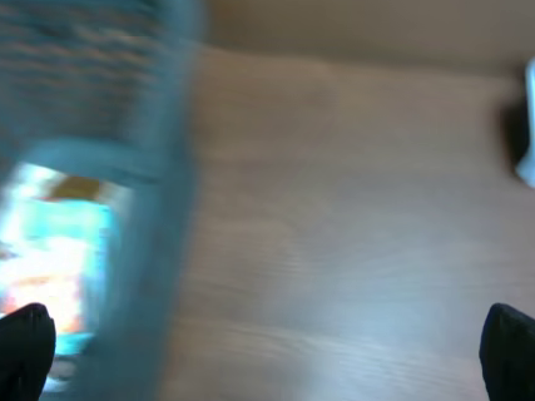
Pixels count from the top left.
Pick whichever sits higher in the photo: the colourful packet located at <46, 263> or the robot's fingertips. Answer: the colourful packet located at <46, 263>
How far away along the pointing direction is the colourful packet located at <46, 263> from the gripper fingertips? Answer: 27.8 centimetres
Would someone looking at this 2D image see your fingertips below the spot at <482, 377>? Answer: no
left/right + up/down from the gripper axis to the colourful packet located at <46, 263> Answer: 22.8 centimetres left, 19.5 centimetres down
